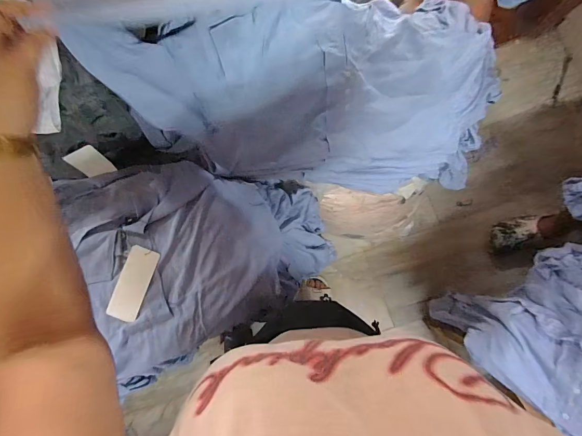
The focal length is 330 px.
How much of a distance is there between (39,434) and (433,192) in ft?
4.45

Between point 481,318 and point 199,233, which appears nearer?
point 199,233

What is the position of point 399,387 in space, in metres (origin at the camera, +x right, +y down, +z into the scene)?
(0.079, 0.126, 0.251)

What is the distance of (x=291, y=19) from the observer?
1.924ft

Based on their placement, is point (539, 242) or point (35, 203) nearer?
point (35, 203)

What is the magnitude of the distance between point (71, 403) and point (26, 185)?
0.18 meters

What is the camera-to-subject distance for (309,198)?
0.74 meters

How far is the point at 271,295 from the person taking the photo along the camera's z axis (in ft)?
1.96

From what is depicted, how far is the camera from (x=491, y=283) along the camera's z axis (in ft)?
4.27

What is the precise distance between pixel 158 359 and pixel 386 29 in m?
0.77

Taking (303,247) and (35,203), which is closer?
(35,203)

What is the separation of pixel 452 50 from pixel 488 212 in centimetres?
81.3

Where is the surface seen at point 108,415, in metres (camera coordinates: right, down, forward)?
(-0.148, 0.160, 0.251)

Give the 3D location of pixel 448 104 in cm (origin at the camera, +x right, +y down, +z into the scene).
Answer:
(32.6, -23.8, 72.1)

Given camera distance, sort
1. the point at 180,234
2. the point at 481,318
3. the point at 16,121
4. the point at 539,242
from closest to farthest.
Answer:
the point at 16,121 → the point at 180,234 → the point at 481,318 → the point at 539,242

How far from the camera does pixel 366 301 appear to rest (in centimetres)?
128.0

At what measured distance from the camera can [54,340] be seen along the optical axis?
0.27m

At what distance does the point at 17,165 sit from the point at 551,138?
1.63 metres

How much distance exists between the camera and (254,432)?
21.4 cm

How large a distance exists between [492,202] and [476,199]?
0.06 m

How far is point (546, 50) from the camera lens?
141.9cm

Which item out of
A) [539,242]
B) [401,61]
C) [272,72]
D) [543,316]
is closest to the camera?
[272,72]

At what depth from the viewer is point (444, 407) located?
232 millimetres
